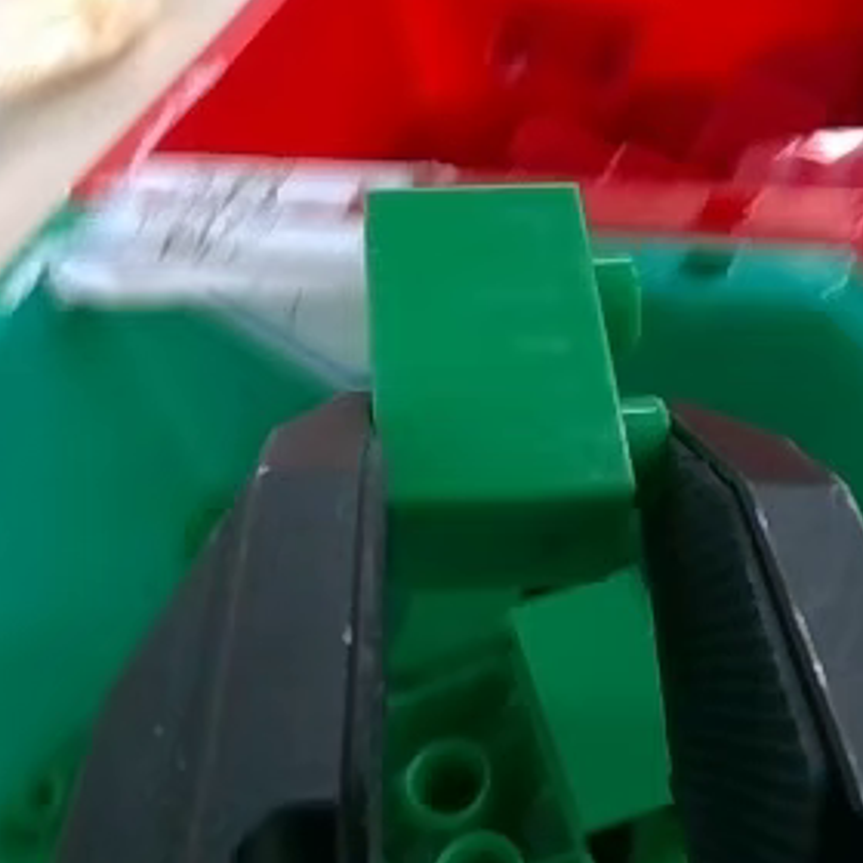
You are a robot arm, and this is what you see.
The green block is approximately 18 mm in width.
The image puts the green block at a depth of 94 mm.
